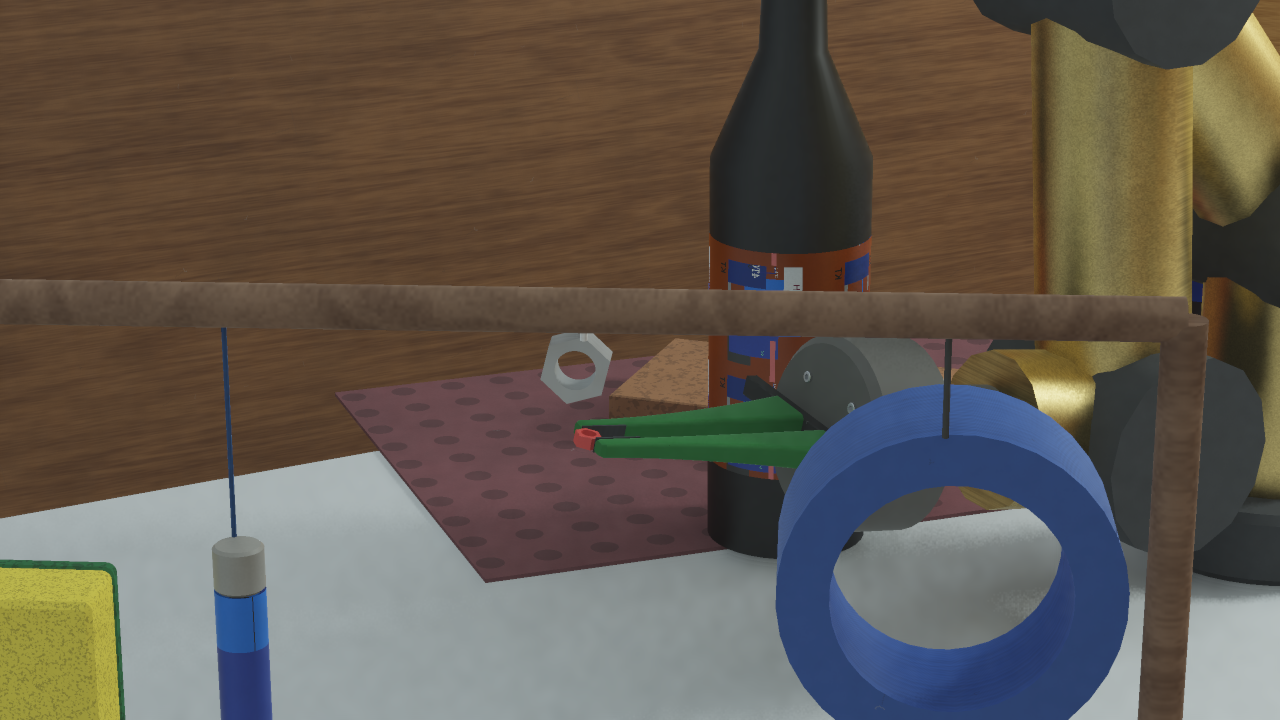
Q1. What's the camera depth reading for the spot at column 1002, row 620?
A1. Approximately 1.24 m.

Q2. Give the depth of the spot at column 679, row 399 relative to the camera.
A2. Approximately 1.44 m.

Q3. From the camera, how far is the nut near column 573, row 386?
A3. Approximately 0.84 m.

